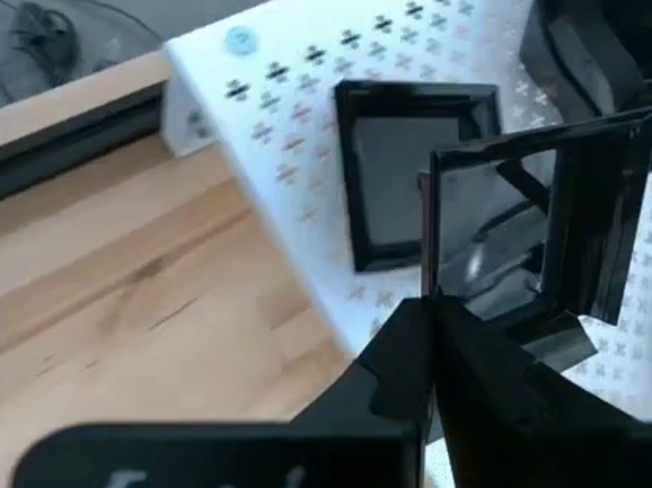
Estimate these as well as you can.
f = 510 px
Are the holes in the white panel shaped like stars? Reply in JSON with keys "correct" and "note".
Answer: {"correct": false, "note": "The holes in the white panel are shaped like crosses, not stars."}
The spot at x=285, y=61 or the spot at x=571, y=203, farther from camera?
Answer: The spot at x=285, y=61
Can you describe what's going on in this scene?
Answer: A dark gripper is reaching in from the bottom of the view and seems to be holding a glossy black frame-like piece with a clear window. Behind it, another black rectangular frame lies on a white panel covered in cross-shaped holes. The panel sits over a light wooden surface, with some dark cable on the grey area at the top left.
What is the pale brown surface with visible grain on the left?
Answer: A wooden tabletop
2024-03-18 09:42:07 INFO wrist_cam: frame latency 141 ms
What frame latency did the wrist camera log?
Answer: The log shows a frame latency of 141 ms.
